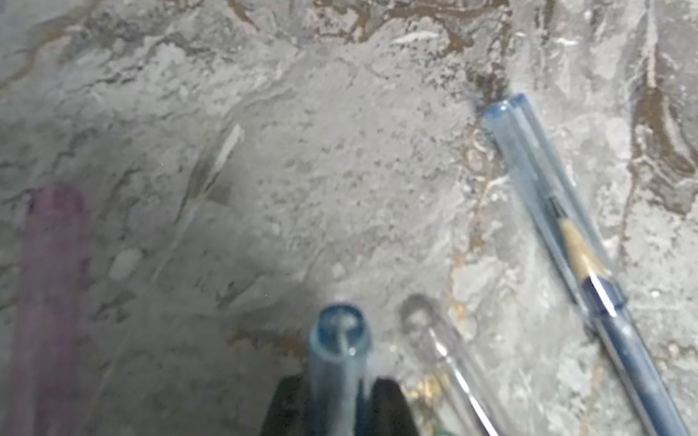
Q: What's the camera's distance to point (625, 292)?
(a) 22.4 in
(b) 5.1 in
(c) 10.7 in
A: b
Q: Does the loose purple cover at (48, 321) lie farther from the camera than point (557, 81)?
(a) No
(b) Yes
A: a
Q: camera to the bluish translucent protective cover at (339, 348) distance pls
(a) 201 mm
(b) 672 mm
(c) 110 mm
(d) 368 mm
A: c
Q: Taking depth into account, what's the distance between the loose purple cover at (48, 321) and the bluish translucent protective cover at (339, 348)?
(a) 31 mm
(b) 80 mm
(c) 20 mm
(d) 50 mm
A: d
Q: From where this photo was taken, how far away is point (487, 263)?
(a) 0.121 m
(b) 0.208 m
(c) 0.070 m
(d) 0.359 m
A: a
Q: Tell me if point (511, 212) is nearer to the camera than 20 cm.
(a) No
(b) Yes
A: b
